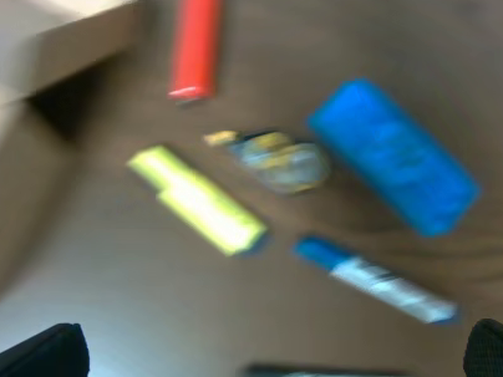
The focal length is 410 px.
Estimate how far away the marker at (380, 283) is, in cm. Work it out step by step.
Physical size: about 14.6 cm
Endpoints: (298, 242), (452, 319)
Apparent size = sqrt((452 - 298)^2 + (319 - 242)^2) = 172 px
Distance = focal length * physical size / apparent size = 410 * 14.6 / 172 = 34.8 cm
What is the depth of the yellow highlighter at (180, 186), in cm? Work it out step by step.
Physical size: about 11.5 cm
Endpoints: (139, 152), (253, 247)
Apparent size = sqrt((253 - 139)^2 + (247 - 152)^2) = 148 px
Distance = focal length * physical size / apparent size = 410 * 11.5 / 148 = 31.9 cm
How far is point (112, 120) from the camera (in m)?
0.330
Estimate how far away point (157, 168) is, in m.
0.312
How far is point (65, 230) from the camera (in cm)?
30.9
